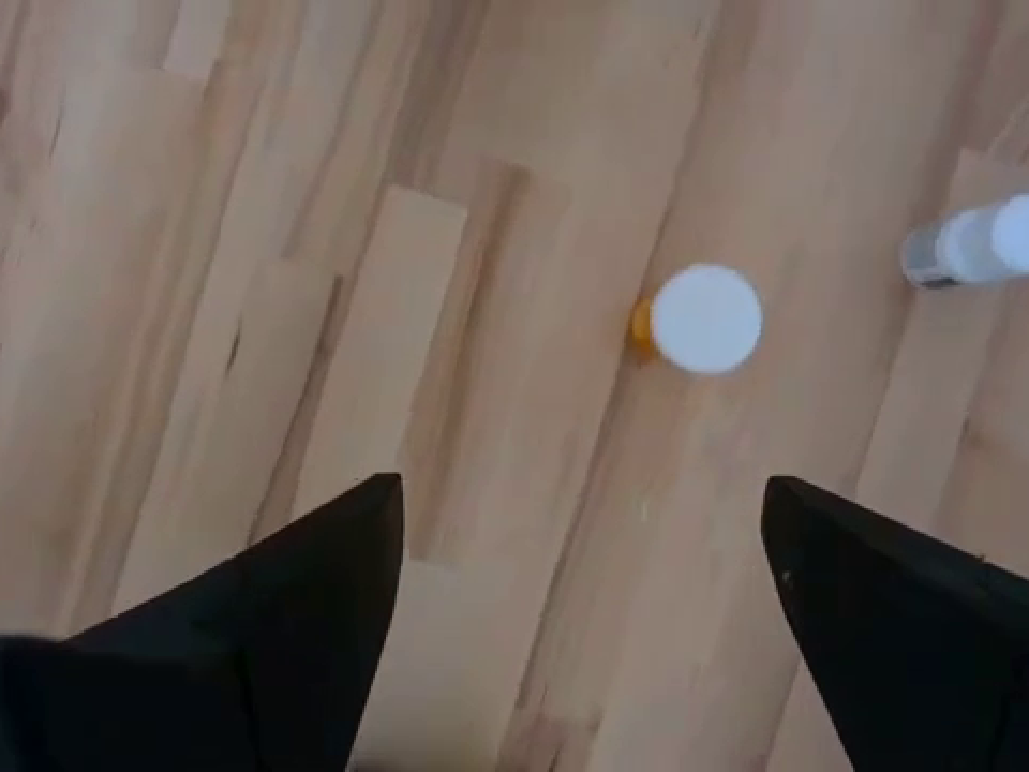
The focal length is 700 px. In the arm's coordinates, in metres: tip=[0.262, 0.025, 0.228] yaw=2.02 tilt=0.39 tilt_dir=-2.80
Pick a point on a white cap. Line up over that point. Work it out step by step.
White cap: at (708, 309)
Where the gripper would land: (535, 449)
Gap right in the picture ≈ 0.068 m
Gap up in the picture ≈ 0.060 m
Picture right, in the arm's axes = (cos(yaw), sin(yaw)) = (cos(2.02), sin(2.02)) = (-0.434, 0.901)
Picture up, in the arm's axes = (-sin(yaw), cos(yaw)) = (-0.901, -0.434)
Move = gap right × picture right + gap up × picture up = 0.068 × (-0.434, 0.901) + 0.060 × (-0.901, -0.434) = (-0.084, 0.035) m
Target = tip + move = (0.262, 0.025) + (-0.084, 0.035) = (0.178, 0.060) m
Length of the move = √((-0.084)² + 0.035²) = 0.091 m
Already lined up (within 0.02 m)? 0.091 ≥ 0.02, so no
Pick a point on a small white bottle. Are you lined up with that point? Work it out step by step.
Small white bottle: at (997, 243)
Where the gripper would land: (535, 449)
Gap right in the picture ≈ 0.194 m
Gap up in the picture ≈ 0.089 m
Picture right, in the arm's axes = (cos(yaw), sin(yaw)) = (cos(2.02), sin(2.02)) = (-0.434, 0.901)
Picture up, in the arm's axes = (-sin(yaw), cos(yaw)) = (-0.901, -0.434)
Move = gap right × picture right + gap up × picture up = 0.194 × (-0.434, 0.901) + 0.089 × (-0.901, -0.434) = (-0.164, 0.136) m
Target = tip + move = (0.262, 0.025) + (-0.164, 0.136) = (0.098, 0.161) m
Length of the move = √((-0.164)² + 0.136²) = 0.213 m
Lined up (within 0.02 m)? 0.213 ≥ 0.02, so no
